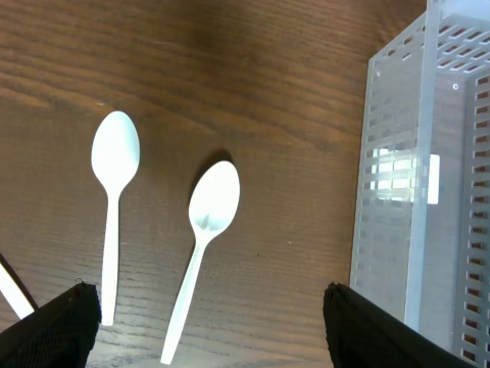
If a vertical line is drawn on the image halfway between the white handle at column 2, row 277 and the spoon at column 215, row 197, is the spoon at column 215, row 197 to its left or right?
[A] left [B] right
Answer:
[B] right
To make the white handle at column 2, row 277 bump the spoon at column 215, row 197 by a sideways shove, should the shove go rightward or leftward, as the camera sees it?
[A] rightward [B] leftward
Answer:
[A] rightward
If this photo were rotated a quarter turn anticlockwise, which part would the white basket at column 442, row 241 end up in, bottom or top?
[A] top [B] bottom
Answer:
[A] top
